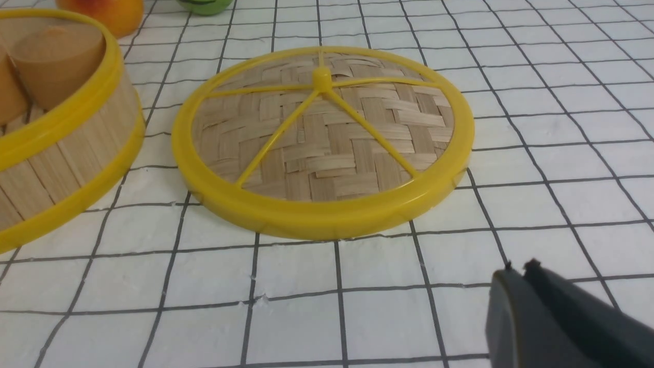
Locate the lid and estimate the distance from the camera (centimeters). <322, 137>, 31.5 centimeters
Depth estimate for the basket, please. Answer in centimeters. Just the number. 29.5
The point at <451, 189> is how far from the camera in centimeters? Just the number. 31.1
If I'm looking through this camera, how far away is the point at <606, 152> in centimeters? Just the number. 33.8
